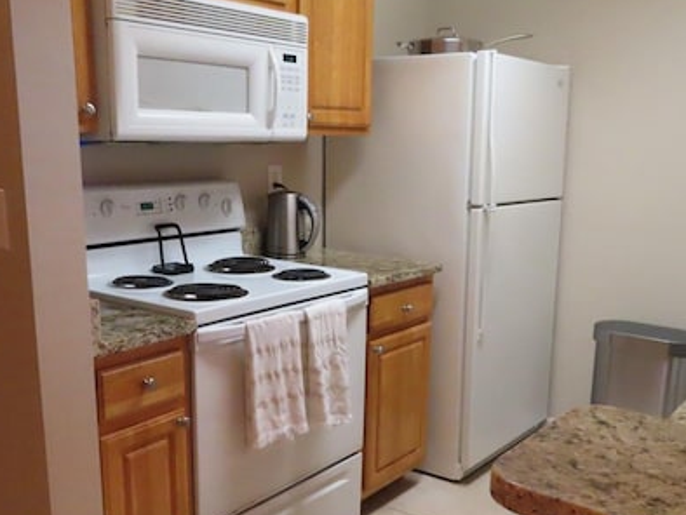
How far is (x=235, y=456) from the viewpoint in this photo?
2.13 meters

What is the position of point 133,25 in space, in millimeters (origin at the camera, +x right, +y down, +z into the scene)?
(-527, -583, 2033)

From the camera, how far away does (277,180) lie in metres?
3.10

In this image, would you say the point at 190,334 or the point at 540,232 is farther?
the point at 540,232

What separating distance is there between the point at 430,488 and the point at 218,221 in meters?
1.33

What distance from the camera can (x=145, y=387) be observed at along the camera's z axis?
1859mm

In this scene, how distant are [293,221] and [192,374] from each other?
1.06m

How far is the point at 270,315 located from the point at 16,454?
2.38 feet

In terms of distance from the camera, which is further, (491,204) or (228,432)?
(491,204)

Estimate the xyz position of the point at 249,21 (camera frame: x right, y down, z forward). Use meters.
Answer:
(-0.27, -0.69, 2.35)

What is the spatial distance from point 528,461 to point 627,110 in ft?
9.31

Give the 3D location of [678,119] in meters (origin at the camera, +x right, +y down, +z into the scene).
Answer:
(1.37, -0.57, 3.12)

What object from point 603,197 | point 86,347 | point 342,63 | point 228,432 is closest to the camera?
point 86,347

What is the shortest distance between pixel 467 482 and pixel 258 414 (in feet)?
4.29

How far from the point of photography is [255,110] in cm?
243

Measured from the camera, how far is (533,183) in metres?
3.16

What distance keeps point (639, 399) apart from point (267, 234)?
1677 mm

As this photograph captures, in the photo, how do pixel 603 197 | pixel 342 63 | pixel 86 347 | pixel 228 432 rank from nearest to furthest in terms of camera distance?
pixel 86 347
pixel 228 432
pixel 342 63
pixel 603 197

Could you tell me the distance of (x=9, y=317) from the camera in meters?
1.64

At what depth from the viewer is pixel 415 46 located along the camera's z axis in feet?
10.1

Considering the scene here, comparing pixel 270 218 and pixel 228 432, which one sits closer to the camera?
pixel 228 432

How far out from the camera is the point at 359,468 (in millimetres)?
2640

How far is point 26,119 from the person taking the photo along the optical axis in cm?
153
